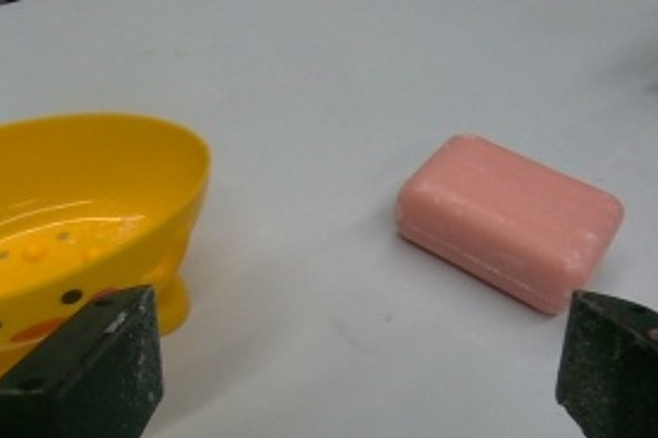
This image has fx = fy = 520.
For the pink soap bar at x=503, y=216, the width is 0.05 m.
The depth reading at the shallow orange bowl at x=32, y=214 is 0.18 m.
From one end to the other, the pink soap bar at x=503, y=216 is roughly 0.07 m.
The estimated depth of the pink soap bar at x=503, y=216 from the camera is 0.19 m.
